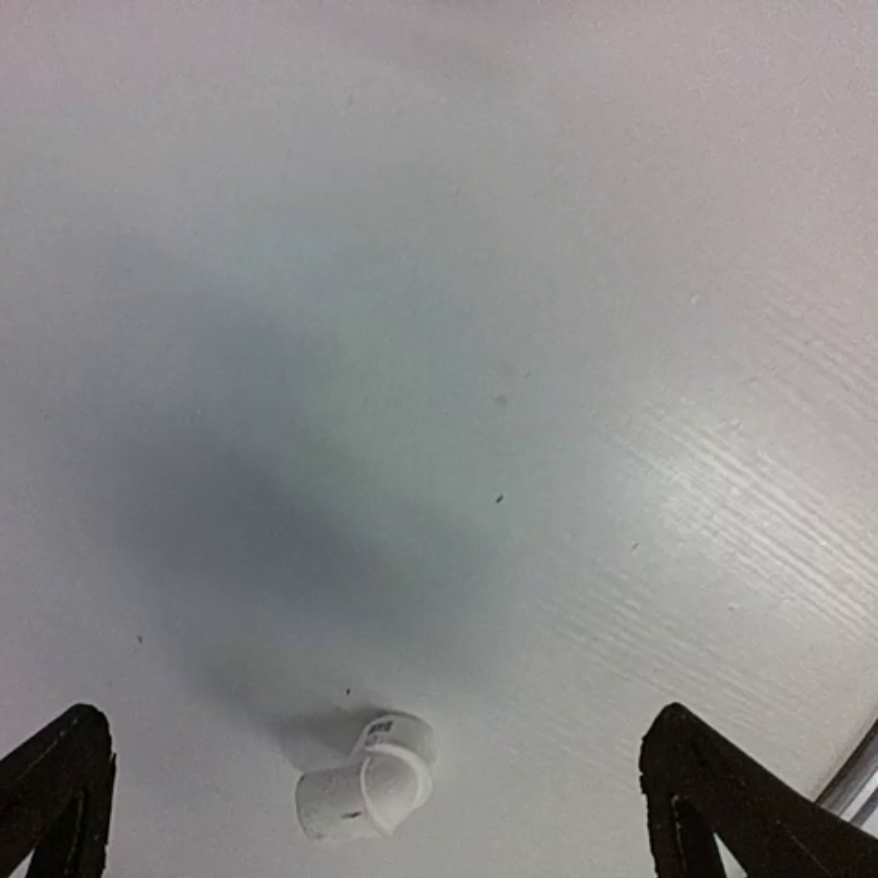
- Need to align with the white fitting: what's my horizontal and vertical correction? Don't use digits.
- left: one centimetre, down: thirteen centimetres
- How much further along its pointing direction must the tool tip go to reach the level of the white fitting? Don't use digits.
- six centimetres
